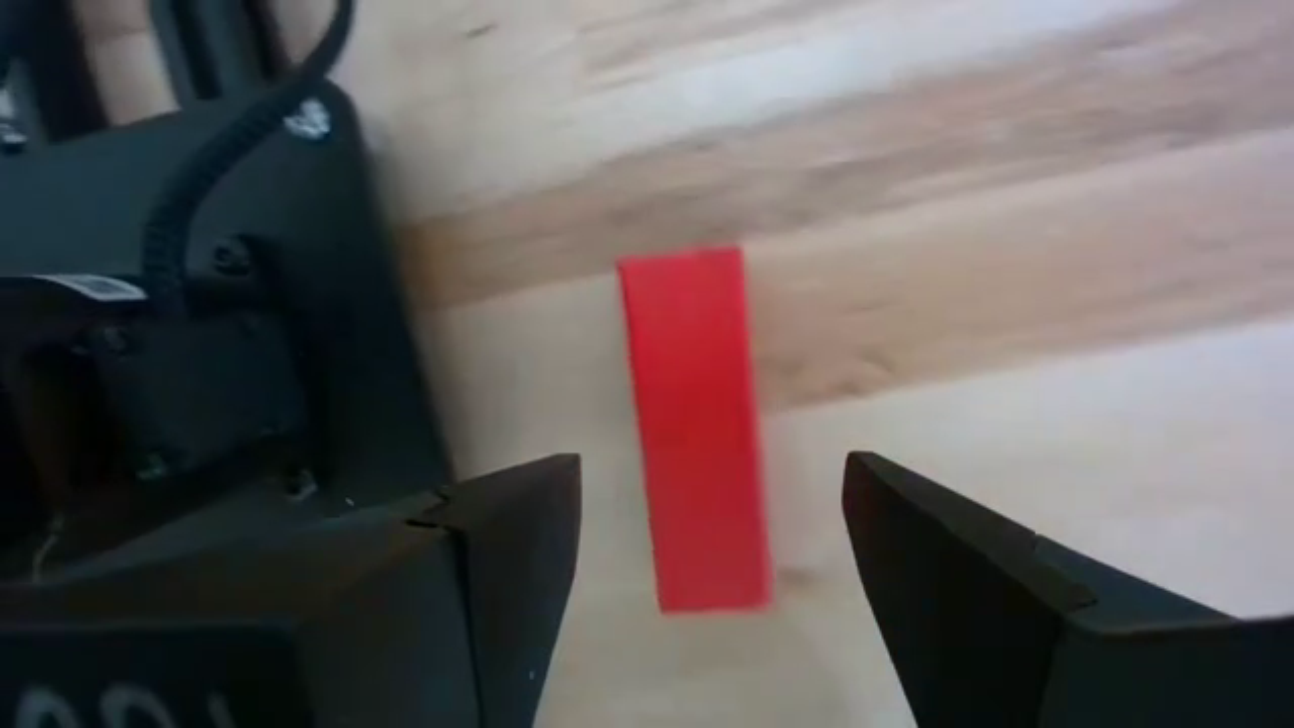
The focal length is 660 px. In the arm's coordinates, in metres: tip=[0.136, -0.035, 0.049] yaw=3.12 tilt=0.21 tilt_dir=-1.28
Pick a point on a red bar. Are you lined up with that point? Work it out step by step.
Red bar: pixel (696, 423)
Spot straight below the gripper: (709, 416)
Offset right in the image ≈ -0.004 m
Offset up in the image ≈ -0.002 m
Image right, in the arm's axes = (cos(yaw), sin(yaw)) = (cos(3.12), sin(3.12)) = (-1.000, 0.022)
Image up, in the arm's axes = (-sin(yaw), cos(yaw)) = (-0.022, -1.000)
Move = offset right × image right + offset up × image up = -0.004 × (-1.000, 0.022) + (-0.002) × (-0.022, -1.000) = (0.004, 0.002) m
New position = tip + move = (0.136, -0.035) + (0.004, 0.002) = (0.140, -0.033) m
Length of the move = √(0.004² + 0.002²) = 0.004 m
Lined up (within 0.02 m)? 0.004 < 0.02, so yes
